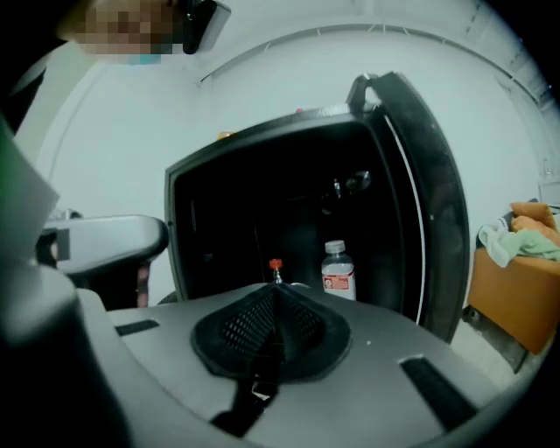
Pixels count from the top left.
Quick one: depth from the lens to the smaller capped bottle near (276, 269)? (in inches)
The camera is 11.3 inches from the smaller capped bottle near (276, 269).
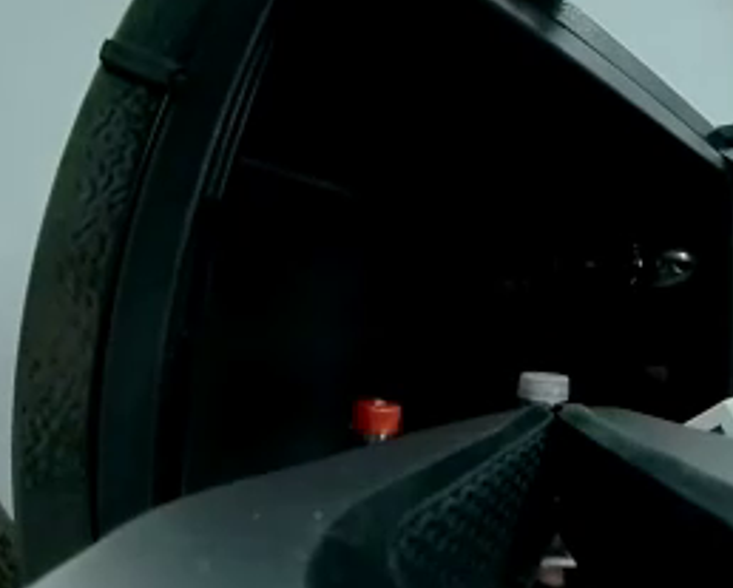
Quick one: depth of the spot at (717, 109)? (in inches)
The camera is 38.4 inches from the spot at (717, 109).
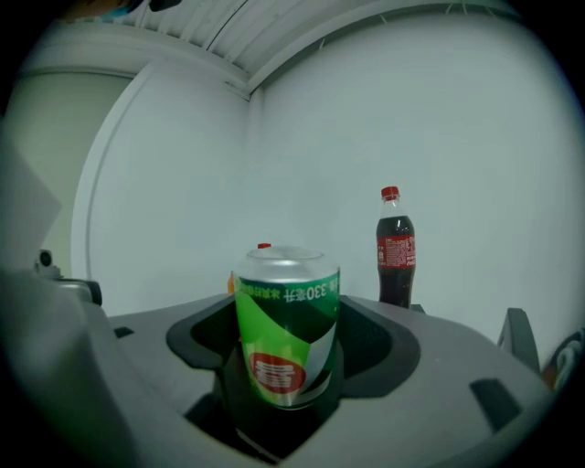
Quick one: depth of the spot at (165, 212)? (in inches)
The camera is 23.4 inches from the spot at (165, 212).
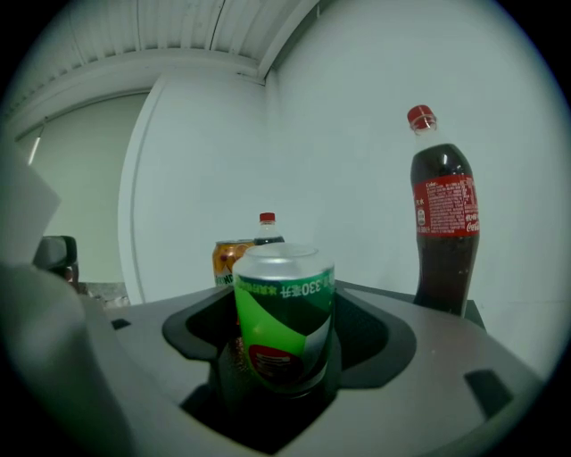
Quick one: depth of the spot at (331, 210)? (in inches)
The camera is 23.3 inches from the spot at (331, 210).
